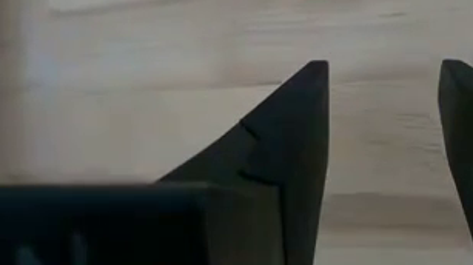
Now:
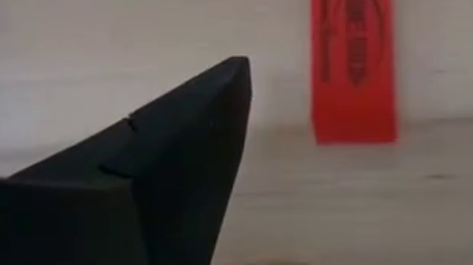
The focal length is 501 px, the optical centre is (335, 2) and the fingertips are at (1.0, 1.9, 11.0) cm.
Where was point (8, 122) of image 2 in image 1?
out of view
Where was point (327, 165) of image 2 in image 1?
[307, 8]
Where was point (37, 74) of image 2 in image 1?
out of view
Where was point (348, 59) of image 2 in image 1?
out of view
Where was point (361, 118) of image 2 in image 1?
out of view
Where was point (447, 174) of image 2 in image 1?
[404, 12]
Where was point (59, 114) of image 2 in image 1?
out of view
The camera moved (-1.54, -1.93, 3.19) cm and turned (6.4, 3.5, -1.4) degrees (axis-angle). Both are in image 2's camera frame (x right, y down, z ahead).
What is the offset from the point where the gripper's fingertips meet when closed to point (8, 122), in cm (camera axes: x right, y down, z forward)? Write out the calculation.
Same point in image 1: out of view, so can't triangulate
Depth ≈ 12.5 cm
Right of the camera = (x - centre x) * depth / focal length = (8 - 335) * 12.5 / 501 = -8.2 cm
Down from the camera = (y - centre y) * depth / focal length = (122 - 2) * 12.5 / 501 = 3.0 cm
Offset = (right, down, depth) - fingertips = (-8.2, 3.0, 12.5) - (1.0, 1.9, 11.0) = (-9.2, 1.1, 1.5) cm
Between the fingers? no
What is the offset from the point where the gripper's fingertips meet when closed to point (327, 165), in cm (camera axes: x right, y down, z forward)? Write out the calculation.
Same point in image 1: (307, 8)
Lens distortion: small
Without the rotation = (307, 8) rotated by (-6.4, -3.5, 1.4) degrees = (275, 63)
Parallax in y = 63 - 165 = -102 px
Pixels from centre = 63 - 2 = 61 px
Depth = (focal length * move down - pixels from centre * move ahead) / parallax = (501 * (-1.93) - 61 * 3.19) / (-102) = (-966.93 - 194.59) / (-102) = -1161.52 / (-102) = 11.4 cm
Right of the camera = (x - centre x) * depth / focal length = (327 - 335) * 11.4 / 501 = -0.2 cm
Down from the camera = (y - centre y) * depth / focal length = (165 - 2) * 11.4 / 501 = 3.7 cm
Offset = (right, down, depth) - fingertips = (-0.2, 3.7, 11.4) - (1.0, 1.9, 11.0) = (-1.2, 1.8, 0.4) cm
Between the fingers? no
